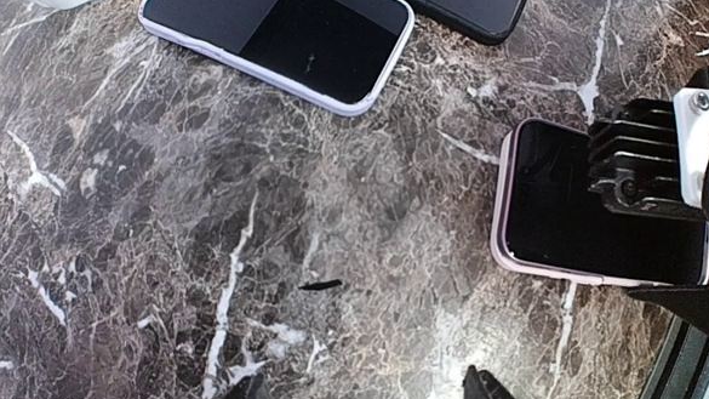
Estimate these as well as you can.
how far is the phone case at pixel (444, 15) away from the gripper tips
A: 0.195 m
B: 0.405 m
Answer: A
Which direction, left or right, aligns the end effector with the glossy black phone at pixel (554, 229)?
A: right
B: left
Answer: A
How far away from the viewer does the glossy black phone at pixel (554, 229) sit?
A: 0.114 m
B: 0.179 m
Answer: B
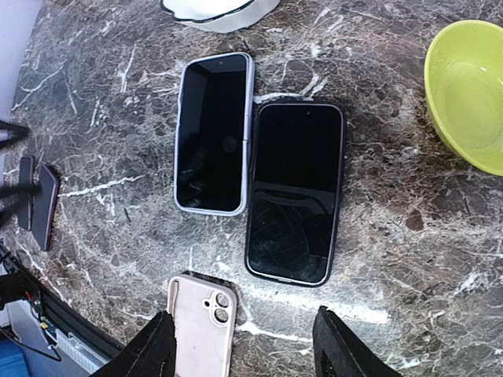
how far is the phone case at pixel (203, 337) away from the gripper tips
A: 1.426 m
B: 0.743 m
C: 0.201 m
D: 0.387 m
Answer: C
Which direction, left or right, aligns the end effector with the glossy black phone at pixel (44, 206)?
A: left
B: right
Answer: A
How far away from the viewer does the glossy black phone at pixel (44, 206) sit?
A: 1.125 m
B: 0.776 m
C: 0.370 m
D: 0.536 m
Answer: C
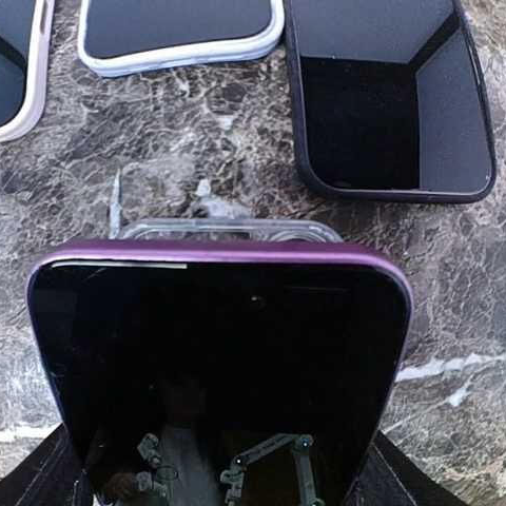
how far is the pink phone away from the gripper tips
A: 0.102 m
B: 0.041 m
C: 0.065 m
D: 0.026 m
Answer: B
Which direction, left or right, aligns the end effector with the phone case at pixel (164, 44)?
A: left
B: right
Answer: A
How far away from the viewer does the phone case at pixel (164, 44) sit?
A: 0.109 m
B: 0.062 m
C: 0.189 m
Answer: A
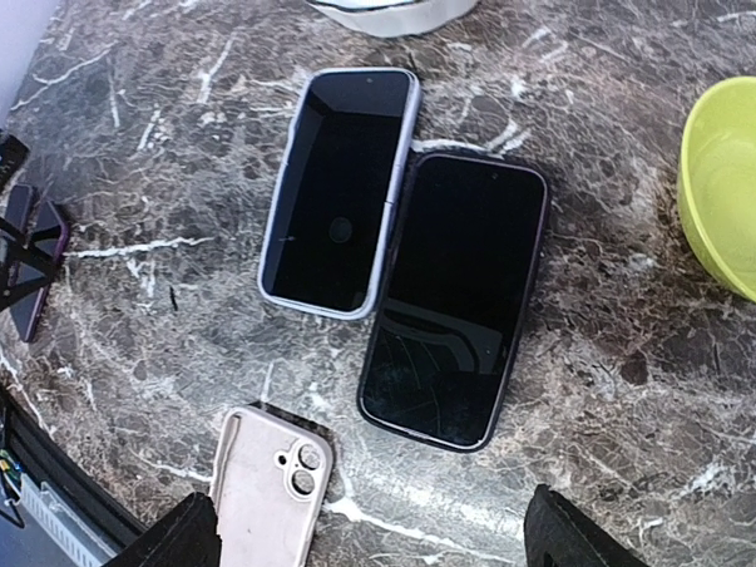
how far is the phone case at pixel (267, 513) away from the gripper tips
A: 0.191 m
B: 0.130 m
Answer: A
